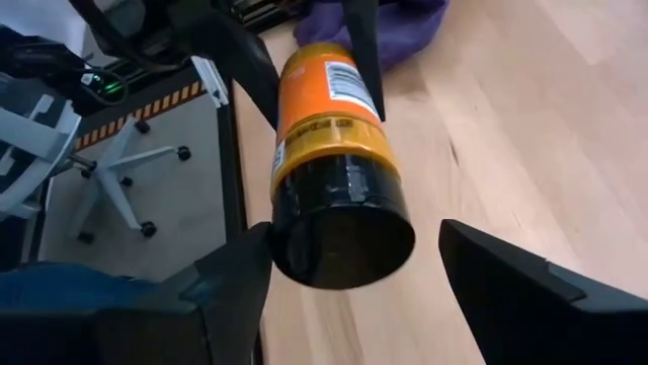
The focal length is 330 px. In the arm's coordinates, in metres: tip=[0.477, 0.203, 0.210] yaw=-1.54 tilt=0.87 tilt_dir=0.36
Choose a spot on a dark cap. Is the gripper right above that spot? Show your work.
Dark cap: at (342, 228)
Where the gripper would land: (355, 234)
Offset right in the picture ~ 0.000 m
Offset up in the picture ~ -0.002 m
Picture right, in the arm's axes = (cos(yaw), sin(yaw)) = (cos(-1.54), sin(-1.54)) = (0.031, -1.000)
Picture up, in the arm's axes = (-sin(yaw), cos(yaw)) = (1.000, 0.031)
Move = offset right * picture right + offset up * picture up = 0.000 * (0.031, -1.000) + (-0.002) * (1.000, 0.031) = (-0.002, 0.000) m
Target = tip + move = (0.477, 0.203) + (-0.002, 0.000) = (0.475, 0.203) m
Length of the move = sqrt((-0.002)**2 + 0.000**2) = 0.002 m
Lined up (within 0.02 m)? 0.002 < 0.02, so yes
